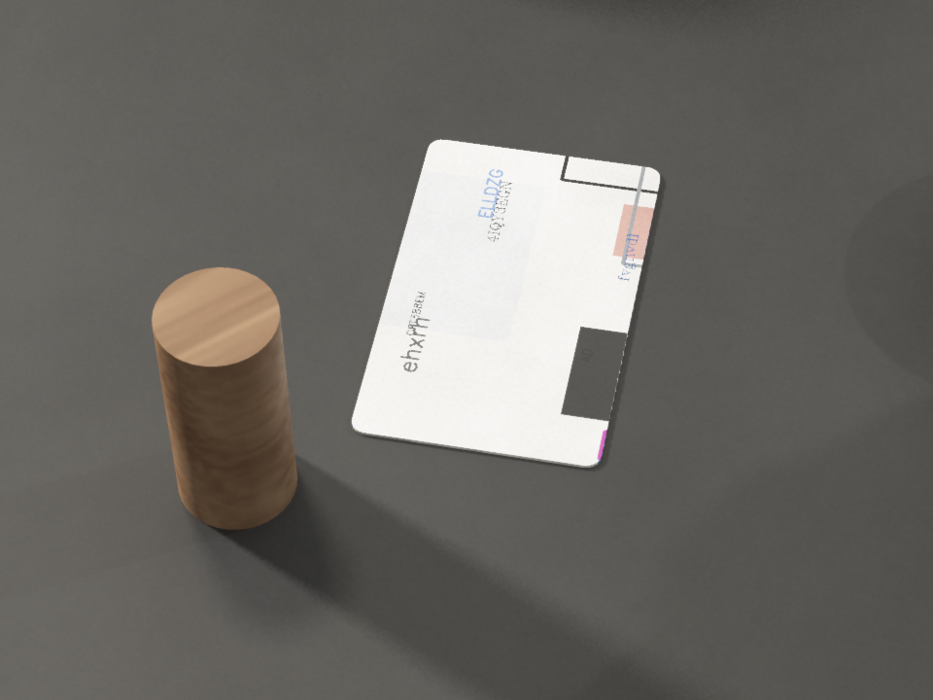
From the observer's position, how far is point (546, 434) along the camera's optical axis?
2.049 feet

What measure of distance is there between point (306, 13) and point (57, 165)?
0.242 feet

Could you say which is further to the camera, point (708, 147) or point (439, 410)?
point (708, 147)

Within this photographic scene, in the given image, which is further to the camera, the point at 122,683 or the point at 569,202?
the point at 569,202

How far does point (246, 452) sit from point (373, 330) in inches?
2.48

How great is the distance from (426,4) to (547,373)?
117 millimetres

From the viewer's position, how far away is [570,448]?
0.622 m

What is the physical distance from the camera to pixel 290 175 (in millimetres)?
673

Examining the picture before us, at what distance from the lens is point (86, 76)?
0.694 meters

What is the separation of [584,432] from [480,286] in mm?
46

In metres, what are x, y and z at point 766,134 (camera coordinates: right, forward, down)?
(0.069, 0.679, -0.050)

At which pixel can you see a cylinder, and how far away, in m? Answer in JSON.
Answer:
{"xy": [225, 397], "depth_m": 0.577}

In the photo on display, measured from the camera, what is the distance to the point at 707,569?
1.979 feet

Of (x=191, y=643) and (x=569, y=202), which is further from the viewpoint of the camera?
(x=569, y=202)

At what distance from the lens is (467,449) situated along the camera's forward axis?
0.623 m

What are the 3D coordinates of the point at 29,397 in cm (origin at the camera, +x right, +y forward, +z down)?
(-9.4, 63.4, 1.0)

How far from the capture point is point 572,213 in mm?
663

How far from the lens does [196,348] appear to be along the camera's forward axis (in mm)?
572
